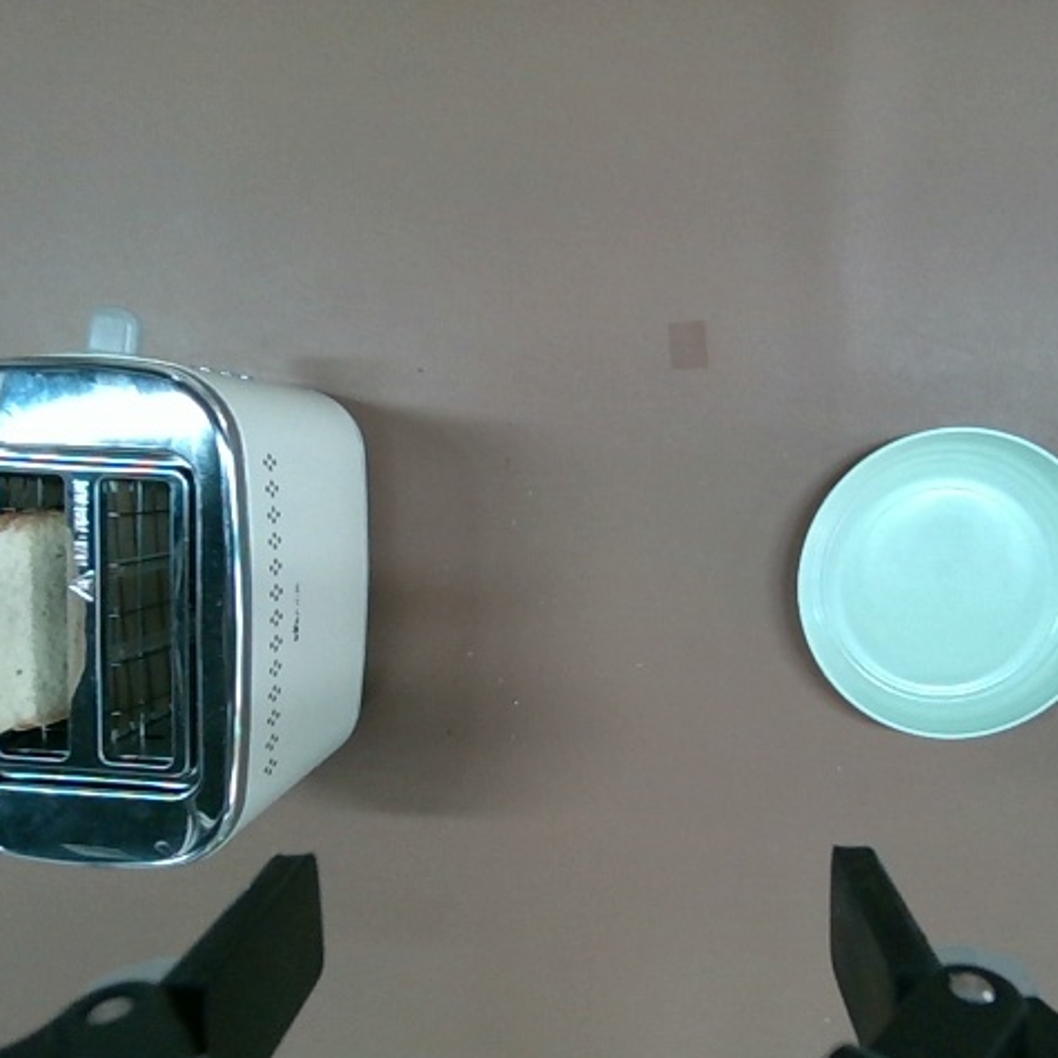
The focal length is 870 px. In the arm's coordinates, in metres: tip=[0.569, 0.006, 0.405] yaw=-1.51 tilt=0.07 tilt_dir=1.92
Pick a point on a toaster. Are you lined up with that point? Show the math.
Toaster: pixel (141, 609)
Spot straight below the gripper: (660, 571)
Error right in the image ≈ -0.248 m
Error up in the image ≈ 0.008 m (as if seen from straight overhead; perspective puts the point's pixel below the landing spot)
Image right, in the arm's axes = (cos(yaw), sin(yaw)) = (cos(-1.51), sin(-1.51)) = (0.061, -0.998)
Image up, in the arm's axes = (-sin(yaw), cos(yaw)) = (0.998, 0.061)
Move = error right * image right + error up * image up = -0.248 * (0.061, -0.998) + 0.008 * (0.998, 0.061) = (-0.007, 0.248) m
New position = tip + move = (0.569, 0.006) + (-0.007, 0.248) = (0.562, 0.254) m
Length of the move = sqrt((-0.007)^2 + 0.248^2) = 0.248 m
Lined up (within 0.02 m)? 0.248 >= 0.02, so no
